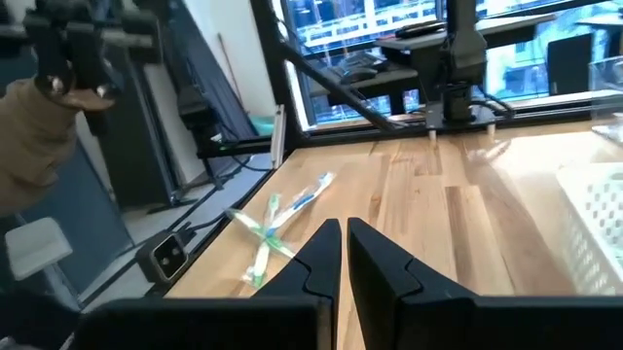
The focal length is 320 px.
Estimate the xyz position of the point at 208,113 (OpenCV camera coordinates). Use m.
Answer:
(-0.267, -0.151, 0.773)

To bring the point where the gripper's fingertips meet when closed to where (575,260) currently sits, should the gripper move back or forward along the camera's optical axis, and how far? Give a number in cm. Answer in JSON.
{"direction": "forward", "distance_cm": 13.2}

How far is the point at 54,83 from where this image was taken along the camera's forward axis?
0.328 m

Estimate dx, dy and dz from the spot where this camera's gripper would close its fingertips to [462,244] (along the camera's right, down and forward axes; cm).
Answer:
(14.5, 5.6, 22.8)

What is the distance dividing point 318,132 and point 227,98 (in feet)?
8.684

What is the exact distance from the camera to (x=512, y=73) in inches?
120.71

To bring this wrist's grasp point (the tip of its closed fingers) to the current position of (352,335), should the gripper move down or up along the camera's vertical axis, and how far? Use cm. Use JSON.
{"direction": "down", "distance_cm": 11.7}

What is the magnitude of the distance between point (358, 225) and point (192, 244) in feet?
1.216

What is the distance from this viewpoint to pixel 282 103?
27.39 inches

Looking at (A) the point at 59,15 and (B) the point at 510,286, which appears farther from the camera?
(A) the point at 59,15

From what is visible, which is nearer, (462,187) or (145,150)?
(462,187)

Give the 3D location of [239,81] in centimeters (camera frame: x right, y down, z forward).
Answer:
(-86.6, -104.7, 352.1)

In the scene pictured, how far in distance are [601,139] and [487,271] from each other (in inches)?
14.40

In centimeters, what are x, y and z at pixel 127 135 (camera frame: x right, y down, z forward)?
(-148.5, -30.6, 244.3)

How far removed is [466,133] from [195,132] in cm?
63.0

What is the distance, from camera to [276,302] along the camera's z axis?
35 mm

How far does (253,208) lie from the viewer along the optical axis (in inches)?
19.96

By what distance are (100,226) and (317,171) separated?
1.913 metres

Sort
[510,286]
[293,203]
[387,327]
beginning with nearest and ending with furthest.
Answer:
[387,327] → [510,286] → [293,203]

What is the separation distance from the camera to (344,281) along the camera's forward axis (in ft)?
1.059

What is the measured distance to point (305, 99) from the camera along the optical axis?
75.9cm

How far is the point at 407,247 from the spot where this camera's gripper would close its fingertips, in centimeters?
26.6

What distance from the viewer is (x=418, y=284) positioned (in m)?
0.061

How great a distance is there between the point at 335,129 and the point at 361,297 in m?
0.680

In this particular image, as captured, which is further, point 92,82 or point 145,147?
point 145,147

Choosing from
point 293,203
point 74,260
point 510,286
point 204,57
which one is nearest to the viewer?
point 510,286

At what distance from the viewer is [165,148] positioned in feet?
8.542
